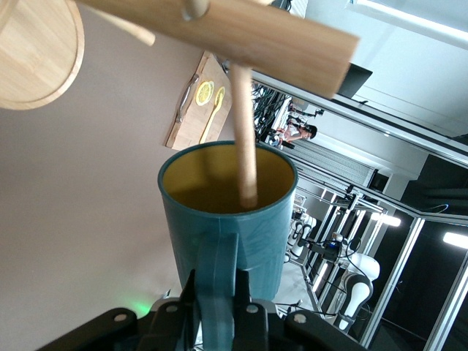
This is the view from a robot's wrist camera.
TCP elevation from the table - 28 centimeters
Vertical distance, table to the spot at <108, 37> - 0 centimeters
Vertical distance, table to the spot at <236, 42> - 25 centimeters
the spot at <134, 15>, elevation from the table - 20 centimeters
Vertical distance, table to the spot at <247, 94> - 26 centimeters
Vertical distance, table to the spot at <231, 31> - 25 centimeters
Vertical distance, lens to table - 29 centimeters
